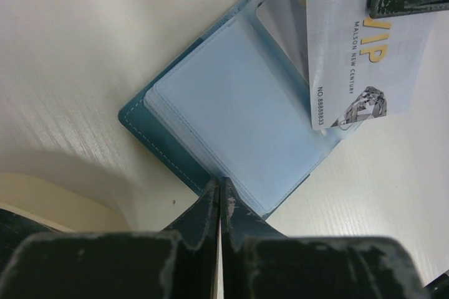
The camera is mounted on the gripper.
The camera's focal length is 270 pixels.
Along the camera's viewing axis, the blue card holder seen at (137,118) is 13 cm out.
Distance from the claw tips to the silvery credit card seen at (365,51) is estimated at 10 cm.
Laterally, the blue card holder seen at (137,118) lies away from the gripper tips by 4 cm to the left.
